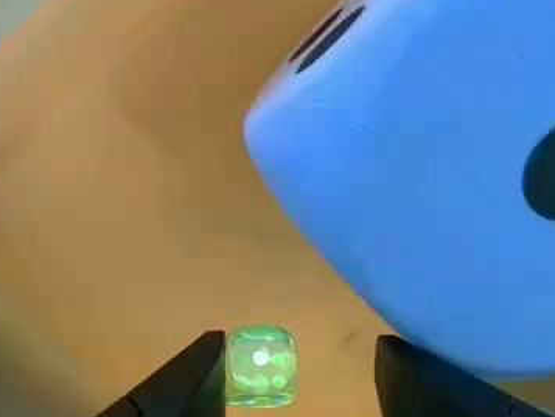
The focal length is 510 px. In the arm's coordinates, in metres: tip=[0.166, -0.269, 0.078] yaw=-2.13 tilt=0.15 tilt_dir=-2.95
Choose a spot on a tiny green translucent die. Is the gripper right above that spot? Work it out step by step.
Tiny green translucent die: at (261, 367)
Going straight down, the gripper lands at: (262, 229)
Offset right in the picture ≈ -0.008 m
Offset up in the picture ≈ -0.002 m
Picture right, in the arm's axes = (cos(yaw), sin(yaw)) = (cos(-2.13), sin(-2.13)) = (-0.531, -0.848)
Picture up, in the arm's axes = (-sin(yaw), cos(yaw)) = (0.848, -0.531)
Move = offset right × picture right + offset up × picture up = -0.008 × (-0.531, -0.848) + (-0.002) × (0.848, -0.531) = (0.003, 0.008) m
Goal = tip + move = (0.166, -0.269) + (0.003, 0.008) = (0.169, -0.261) m
Length of the move = √(0.003² + 0.008²) = 0.009 m
Lined up (within 0.02 m)? 0.009 < 0.02, so yes
